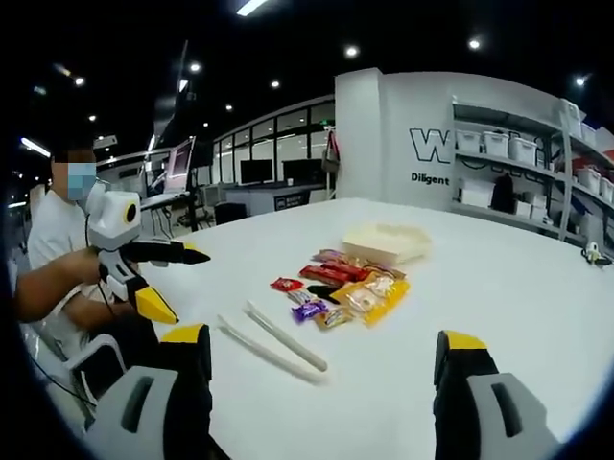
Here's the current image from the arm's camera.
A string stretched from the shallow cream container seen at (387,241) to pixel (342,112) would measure 2.74 metres.
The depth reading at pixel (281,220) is 0.73 metres.
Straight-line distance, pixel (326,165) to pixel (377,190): 0.79 metres.
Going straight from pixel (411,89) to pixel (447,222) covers 2.54 metres.
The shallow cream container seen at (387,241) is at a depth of 0.48 metres.
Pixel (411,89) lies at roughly 2.04 metres from the camera.
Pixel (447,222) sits 0.73 metres from the camera.
